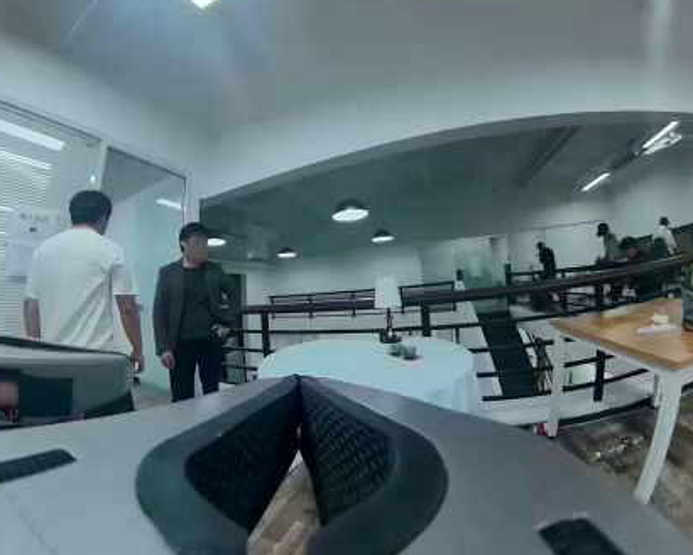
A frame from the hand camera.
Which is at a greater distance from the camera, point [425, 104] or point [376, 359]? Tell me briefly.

Looks like point [425, 104].

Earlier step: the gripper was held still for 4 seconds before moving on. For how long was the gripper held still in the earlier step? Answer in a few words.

4 seconds

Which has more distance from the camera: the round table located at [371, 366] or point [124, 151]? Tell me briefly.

Point [124, 151], by depth.

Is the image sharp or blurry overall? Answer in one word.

Blurry

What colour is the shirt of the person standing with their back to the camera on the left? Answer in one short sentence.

The shirt is white.

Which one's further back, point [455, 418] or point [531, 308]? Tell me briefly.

Point [531, 308] is the farther one.

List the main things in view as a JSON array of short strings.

["people", "table with a tablecloth", "table lamp", "small cups", "wooden-topped table", "railing", "hanging ceiling lamps", "gripper"]

